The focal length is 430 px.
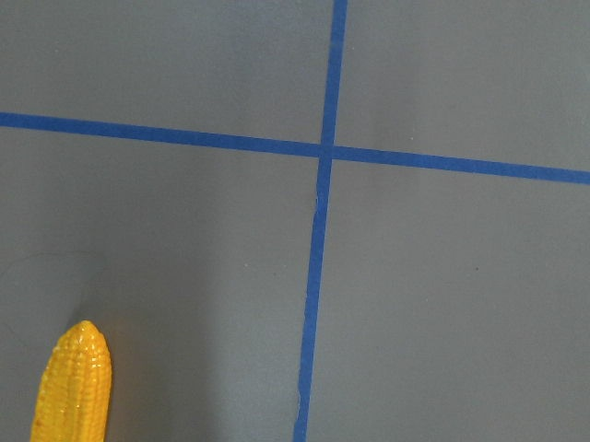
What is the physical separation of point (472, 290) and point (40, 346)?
0.33 metres

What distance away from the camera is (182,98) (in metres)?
0.31

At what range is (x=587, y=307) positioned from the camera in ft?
1.11

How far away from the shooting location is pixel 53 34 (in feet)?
0.98

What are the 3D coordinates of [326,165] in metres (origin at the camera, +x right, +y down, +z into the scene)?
(0.024, -0.041, 0.318)

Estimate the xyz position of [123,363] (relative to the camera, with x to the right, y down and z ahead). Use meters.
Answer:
(-0.128, 0.107, 0.315)

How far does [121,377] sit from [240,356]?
3.50 inches

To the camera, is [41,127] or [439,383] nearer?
[41,127]

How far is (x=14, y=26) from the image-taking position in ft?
0.97

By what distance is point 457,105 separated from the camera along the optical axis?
323mm

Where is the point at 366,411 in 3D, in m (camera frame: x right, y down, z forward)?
(0.055, 0.149, 0.330)

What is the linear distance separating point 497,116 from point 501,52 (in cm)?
4.8

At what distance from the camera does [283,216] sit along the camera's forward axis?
0.32m

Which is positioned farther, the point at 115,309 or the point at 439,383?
the point at 439,383

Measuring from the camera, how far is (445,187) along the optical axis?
1.068 ft

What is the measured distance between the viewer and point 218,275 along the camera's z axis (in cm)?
31.7

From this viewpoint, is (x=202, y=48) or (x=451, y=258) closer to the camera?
(x=202, y=48)

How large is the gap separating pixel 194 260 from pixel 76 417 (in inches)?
4.98

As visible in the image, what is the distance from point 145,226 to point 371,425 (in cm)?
23.1

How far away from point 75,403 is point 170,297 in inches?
3.51

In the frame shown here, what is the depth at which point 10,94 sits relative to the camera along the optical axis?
0.983 ft
